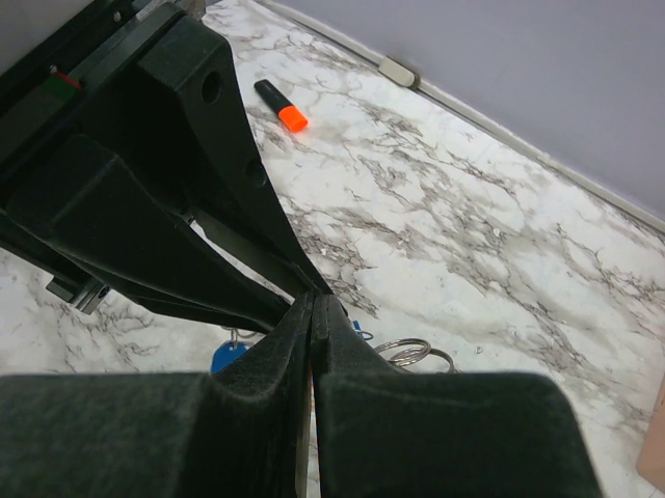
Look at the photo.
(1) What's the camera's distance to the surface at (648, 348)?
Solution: 41.5 cm
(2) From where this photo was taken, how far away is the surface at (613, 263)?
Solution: 46.9 cm
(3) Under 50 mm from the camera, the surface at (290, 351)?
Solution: no
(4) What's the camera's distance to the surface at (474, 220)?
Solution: 48.3 cm
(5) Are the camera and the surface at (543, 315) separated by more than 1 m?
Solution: no
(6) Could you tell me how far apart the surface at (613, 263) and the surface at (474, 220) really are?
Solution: 16.6 cm
